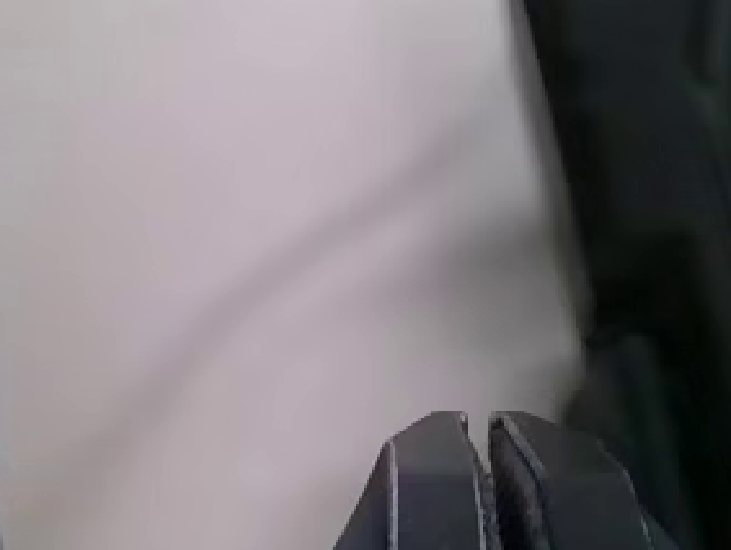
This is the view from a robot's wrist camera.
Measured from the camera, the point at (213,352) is 18 centimetres away.
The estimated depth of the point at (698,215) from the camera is 14 centimetres.
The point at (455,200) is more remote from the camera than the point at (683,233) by 5 centimetres.
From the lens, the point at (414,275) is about 18 centimetres away.
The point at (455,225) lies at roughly 18 centimetres from the camera.
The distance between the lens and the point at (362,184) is 19 centimetres.
